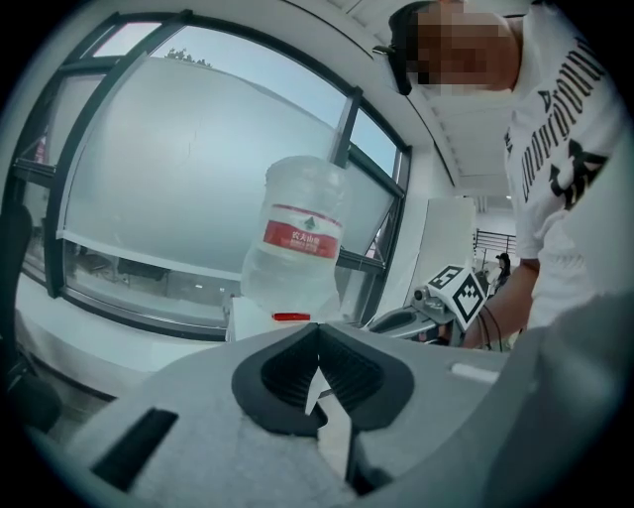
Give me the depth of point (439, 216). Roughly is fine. approx. 111 centimetres
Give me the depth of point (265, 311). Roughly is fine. approx. 38 centimetres
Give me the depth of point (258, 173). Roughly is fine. approx. 77 centimetres
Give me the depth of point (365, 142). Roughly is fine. approx. 119 centimetres
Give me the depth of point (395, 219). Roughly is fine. approx. 141 centimetres
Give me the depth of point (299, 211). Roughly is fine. approx. 34 centimetres
